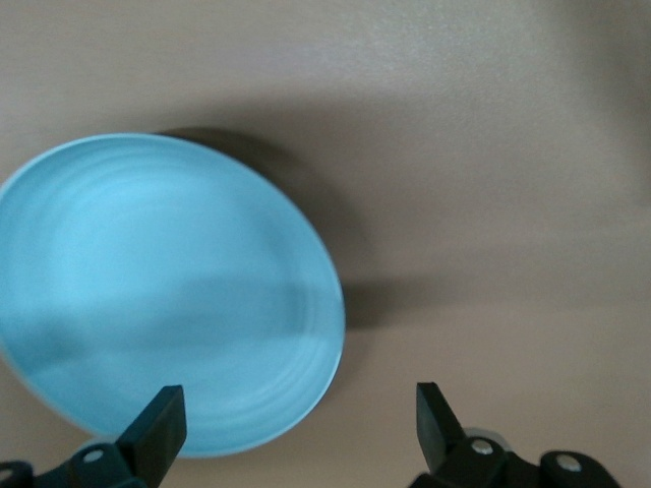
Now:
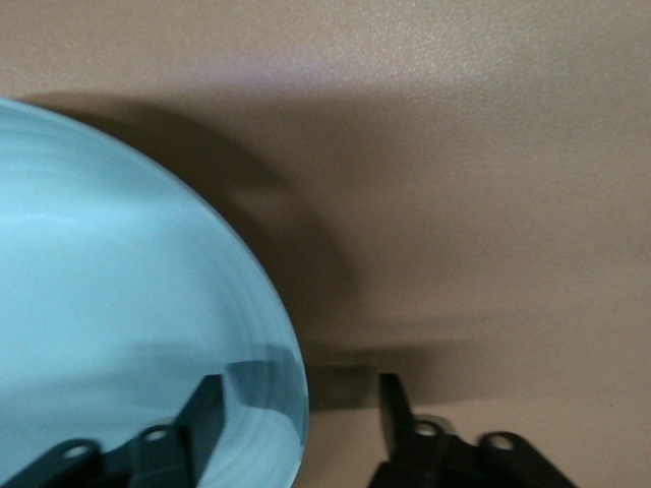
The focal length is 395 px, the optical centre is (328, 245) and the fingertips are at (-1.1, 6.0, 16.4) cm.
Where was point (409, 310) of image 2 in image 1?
[407, 250]
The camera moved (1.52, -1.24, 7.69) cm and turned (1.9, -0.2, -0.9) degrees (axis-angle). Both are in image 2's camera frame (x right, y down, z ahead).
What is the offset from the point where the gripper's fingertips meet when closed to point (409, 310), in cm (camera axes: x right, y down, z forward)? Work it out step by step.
Match in image 1: (407, 250)
Lens distortion: small
Corrected for the turn = (407, 250) rotated by (-1.9, 0.2, 0.9) degrees = (408, 264)
Parallax in y = 264 - 310 = -46 px
Pixels from centre = 264 - 245 = 19 px
Depth = (focal length * move down - pixels from centre * move ahead) / parallax = (395 * (-1.24) - 19 * 7.69) / (-46) = (-489.8 - 146.11) / (-46) = -635.91 / (-46) = 13.8 cm
Right of the camera = (x - centre x) * depth / focal length = (409 - 328) * 13.8 / 395 = 2.8 cm
Down from the camera = (y - centre y) * depth / focal length = (310 - 245) * 13.8 / 395 = 2.3 cm
From the fingertips = (right, down, depth) - fingertips = (2.8, 2.3, 13.8) - (-1.1, 6.0, 16.4) = (3.9, -3.7, -2.6) cm
Between the fingers? no
